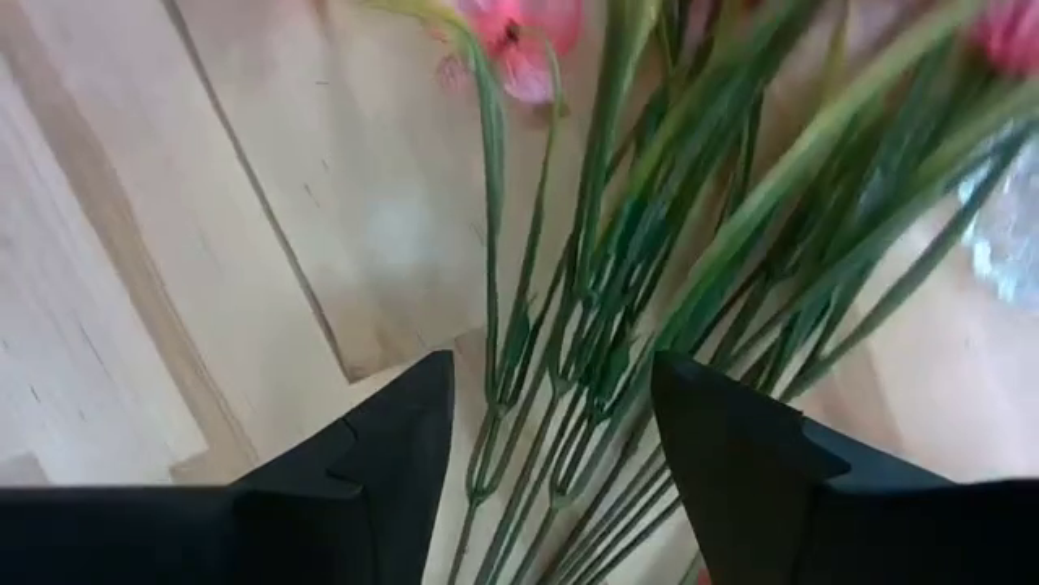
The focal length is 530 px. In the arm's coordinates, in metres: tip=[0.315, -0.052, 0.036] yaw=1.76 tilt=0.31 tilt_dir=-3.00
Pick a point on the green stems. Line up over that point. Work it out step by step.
Green stems: pixel (593, 317)
Going straight down, the gripper lands at: (551, 344)
Gap right in the picture ≈ 0.011 m
Gap up in the picture ≈ 0.008 m
Picture right, in the arm's axes = (cos(yaw), sin(yaw)) = (cos(1.76), sin(1.76)) = (-0.188, 0.982)
Picture up, in the arm's axes = (-sin(yaw), cos(yaw)) = (-0.982, -0.188)
Move = gap right * picture right + gap up * picture up = 0.011 * (-0.188, 0.982) + 0.008 * (-0.982, -0.188) = (-0.010, 0.009) m
Goal = tip + move = (0.315, -0.052) + (-0.010, 0.009) = (0.305, -0.043) m
Length of the move = sqrt((-0.010)^2 + 0.009^2) = 0.013 m
Lined up before the move (within 0.02 m)? 0.013 < 0.02, so yes
